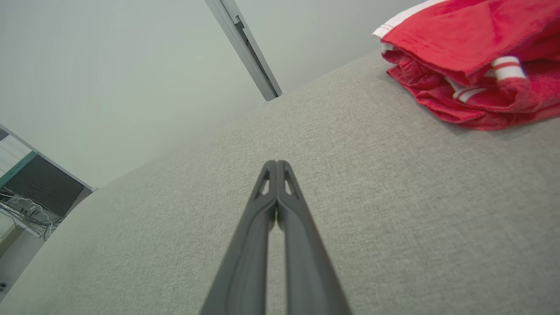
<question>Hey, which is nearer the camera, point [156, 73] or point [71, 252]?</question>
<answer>point [71, 252]</answer>
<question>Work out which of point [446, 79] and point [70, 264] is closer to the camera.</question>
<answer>point [446, 79]</answer>
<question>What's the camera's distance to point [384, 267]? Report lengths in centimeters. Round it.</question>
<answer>14 centimetres</answer>
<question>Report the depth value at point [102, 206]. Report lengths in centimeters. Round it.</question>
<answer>44 centimetres</answer>
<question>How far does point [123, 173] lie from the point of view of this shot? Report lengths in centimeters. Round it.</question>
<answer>97 centimetres</answer>
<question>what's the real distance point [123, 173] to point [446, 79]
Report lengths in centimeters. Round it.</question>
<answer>118 centimetres</answer>
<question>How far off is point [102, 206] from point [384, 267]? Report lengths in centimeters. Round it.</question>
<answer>54 centimetres</answer>
